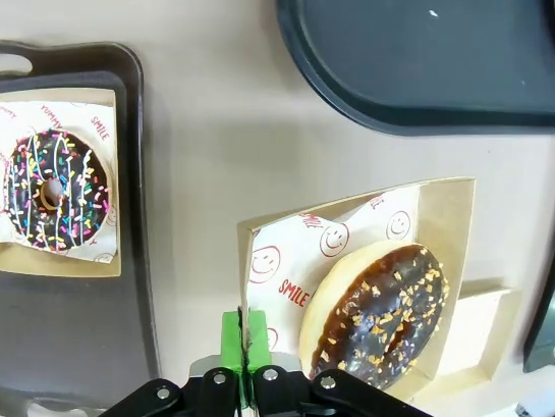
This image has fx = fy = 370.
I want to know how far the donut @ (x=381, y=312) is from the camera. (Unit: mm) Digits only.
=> 157
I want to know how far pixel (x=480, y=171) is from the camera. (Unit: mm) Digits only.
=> 353
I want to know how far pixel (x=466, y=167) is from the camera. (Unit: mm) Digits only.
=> 349
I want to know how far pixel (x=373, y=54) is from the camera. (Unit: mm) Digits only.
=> 287
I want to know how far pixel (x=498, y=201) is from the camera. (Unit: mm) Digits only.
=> 367
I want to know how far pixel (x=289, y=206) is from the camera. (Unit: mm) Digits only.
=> 326
